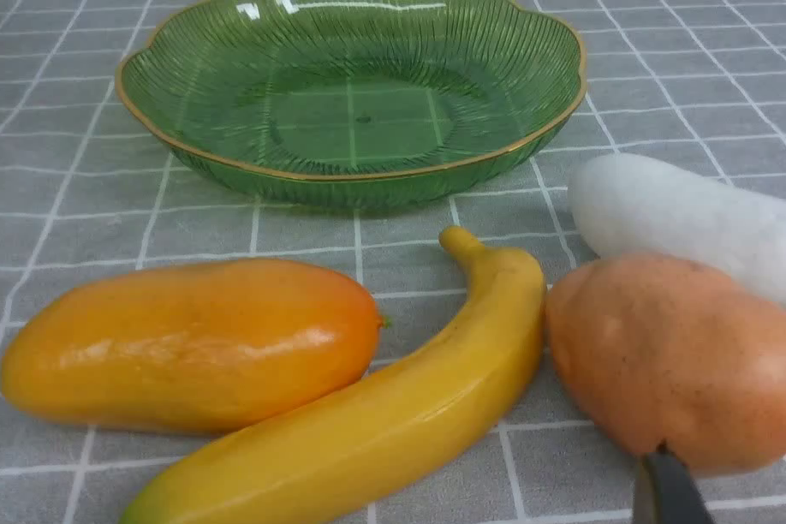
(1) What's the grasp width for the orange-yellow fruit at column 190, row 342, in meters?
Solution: 0.057 m
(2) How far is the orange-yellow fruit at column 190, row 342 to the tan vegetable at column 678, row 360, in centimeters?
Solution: 14.6 cm
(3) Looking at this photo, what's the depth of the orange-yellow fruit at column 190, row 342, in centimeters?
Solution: 23.9 cm
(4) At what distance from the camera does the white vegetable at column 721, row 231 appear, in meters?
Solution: 0.289 m
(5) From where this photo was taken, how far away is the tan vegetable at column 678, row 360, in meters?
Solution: 0.224 m
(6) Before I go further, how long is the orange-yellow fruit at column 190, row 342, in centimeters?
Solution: 11.9 cm
